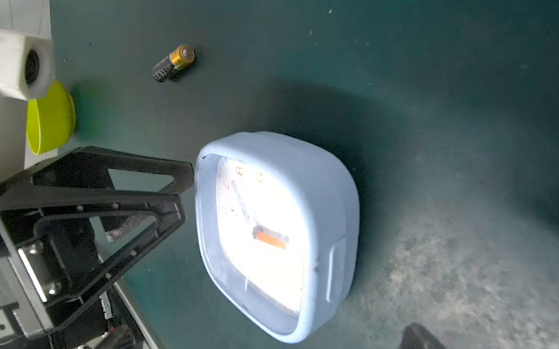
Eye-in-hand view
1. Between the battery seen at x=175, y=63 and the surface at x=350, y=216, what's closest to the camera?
The surface at x=350, y=216
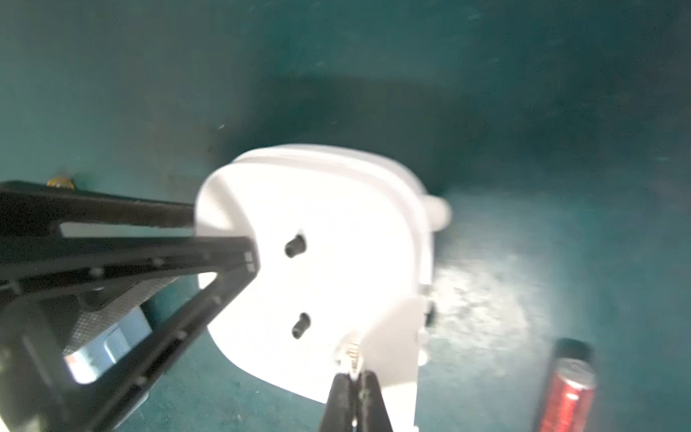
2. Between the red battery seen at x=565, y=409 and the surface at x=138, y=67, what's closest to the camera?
The red battery seen at x=565, y=409
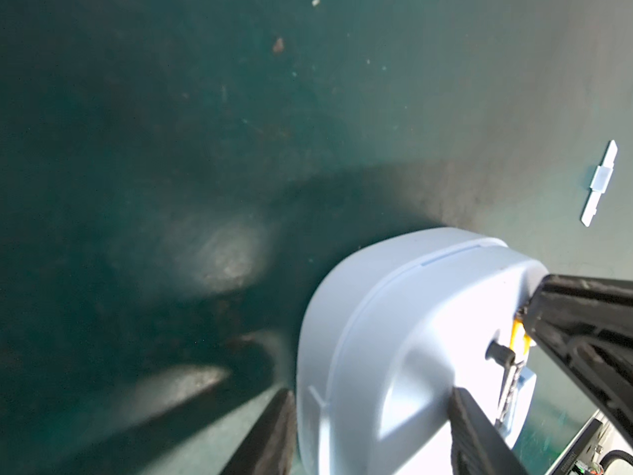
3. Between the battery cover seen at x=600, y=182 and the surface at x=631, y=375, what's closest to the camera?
The surface at x=631, y=375
